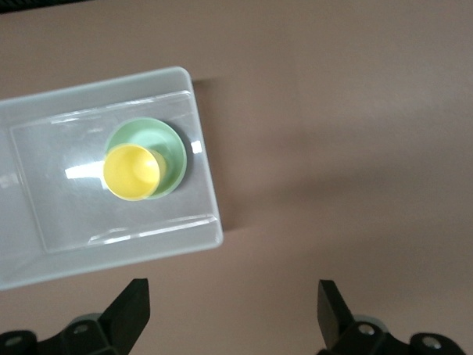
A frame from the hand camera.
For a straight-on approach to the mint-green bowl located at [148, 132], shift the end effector 15.6 centimeters to the left and 11.7 centimeters up.
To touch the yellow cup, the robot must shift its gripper 17.3 centimeters to the left, 5.8 centimeters up and 31.1 centimeters forward.
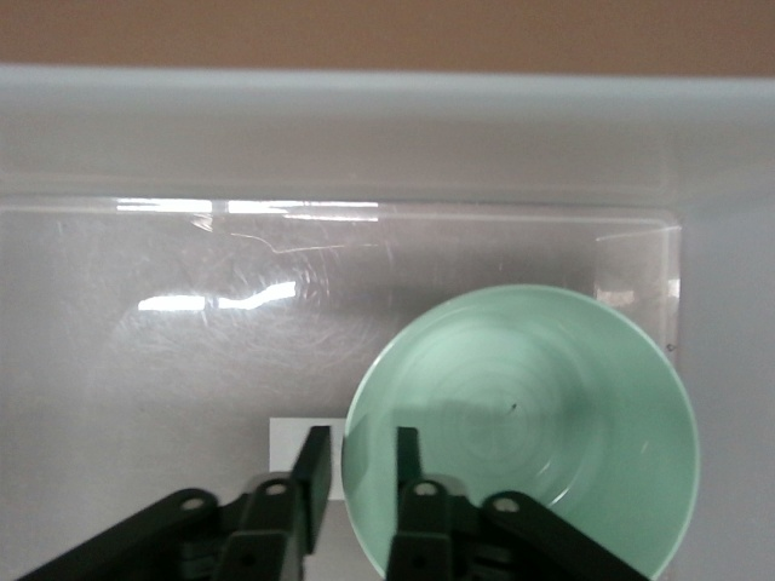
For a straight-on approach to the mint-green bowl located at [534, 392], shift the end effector 7.1 centimeters to the right and 1.7 centimeters up.
